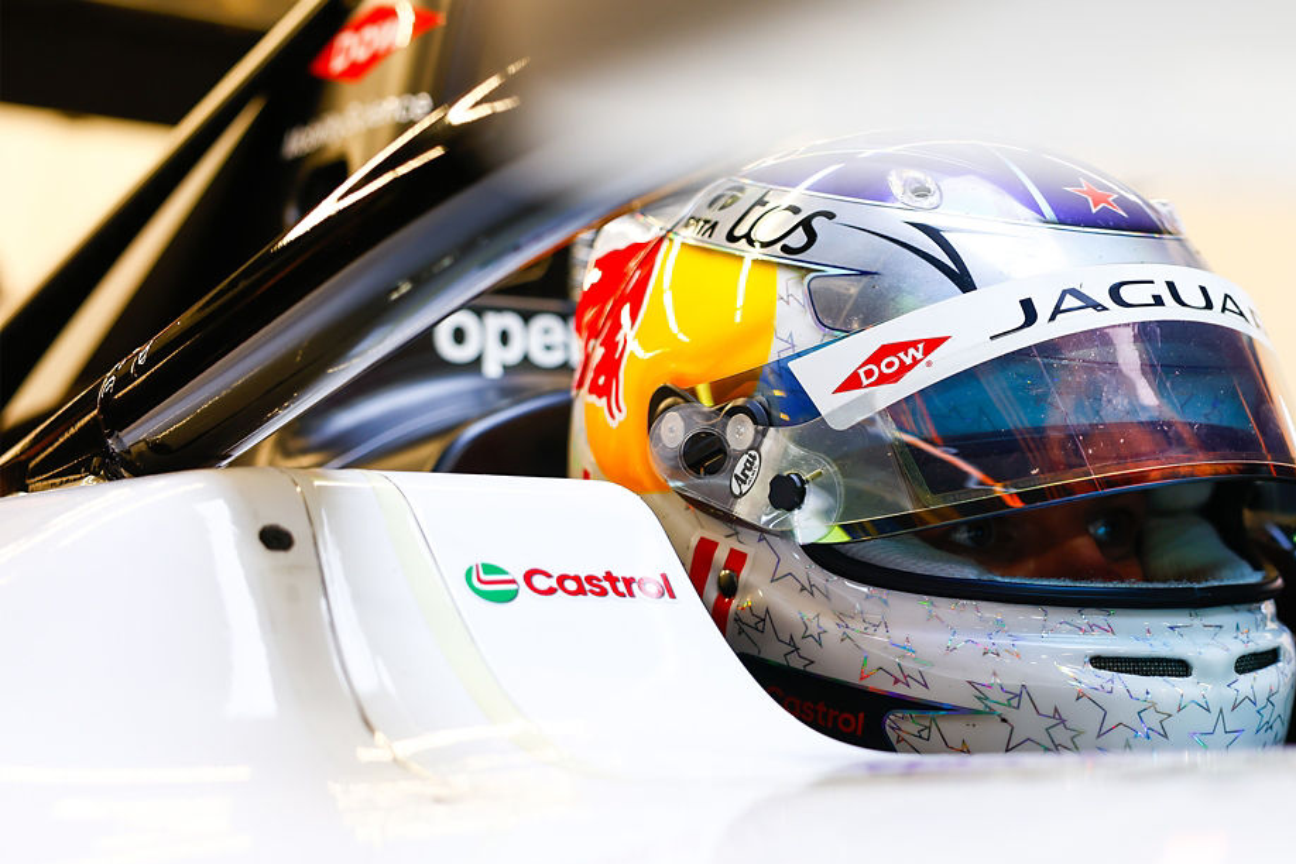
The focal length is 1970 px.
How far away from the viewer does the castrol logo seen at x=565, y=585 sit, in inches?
about 29.3 in

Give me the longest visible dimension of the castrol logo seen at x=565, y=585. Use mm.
about 78 mm

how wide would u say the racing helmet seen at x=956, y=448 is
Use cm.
about 27.6 cm

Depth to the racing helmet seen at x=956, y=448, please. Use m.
about 0.840 m

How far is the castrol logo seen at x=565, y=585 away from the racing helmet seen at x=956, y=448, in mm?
about 187 mm

